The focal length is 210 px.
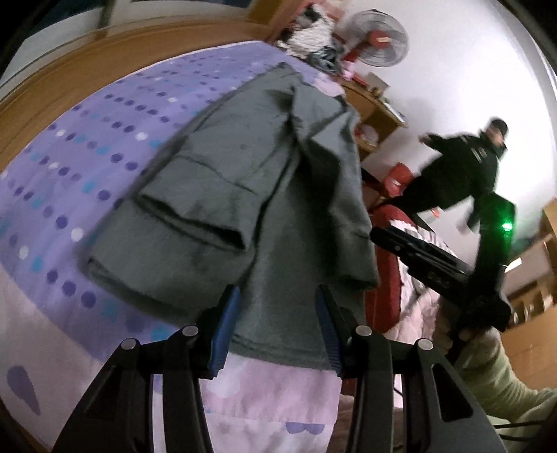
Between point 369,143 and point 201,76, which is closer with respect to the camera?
point 201,76

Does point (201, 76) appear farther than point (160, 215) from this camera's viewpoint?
Yes

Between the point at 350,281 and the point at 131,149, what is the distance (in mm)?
264

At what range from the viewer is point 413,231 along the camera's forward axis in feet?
3.609

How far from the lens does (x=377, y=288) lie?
95.6cm

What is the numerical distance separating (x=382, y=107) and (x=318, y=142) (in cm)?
130.1

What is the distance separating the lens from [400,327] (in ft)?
2.488

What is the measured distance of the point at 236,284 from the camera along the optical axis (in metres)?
0.147

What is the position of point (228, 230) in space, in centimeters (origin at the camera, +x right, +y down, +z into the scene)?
(-3.7, -0.4, 15.8)

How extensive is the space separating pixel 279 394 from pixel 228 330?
0.324 ft

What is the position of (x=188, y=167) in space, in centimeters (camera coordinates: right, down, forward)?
(-7.5, -5.7, 16.3)

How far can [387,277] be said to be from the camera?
0.938m

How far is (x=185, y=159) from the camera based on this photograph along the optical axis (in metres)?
0.165

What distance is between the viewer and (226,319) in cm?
8.8

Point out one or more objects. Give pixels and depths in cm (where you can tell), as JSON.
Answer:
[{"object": "bed", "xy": [41, 194]}, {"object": "grey garment", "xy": [251, 181], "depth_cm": 19.2}]

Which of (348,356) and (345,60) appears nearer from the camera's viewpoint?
(348,356)

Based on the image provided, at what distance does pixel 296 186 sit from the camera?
8.87 inches

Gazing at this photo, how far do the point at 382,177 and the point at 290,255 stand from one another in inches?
87.03
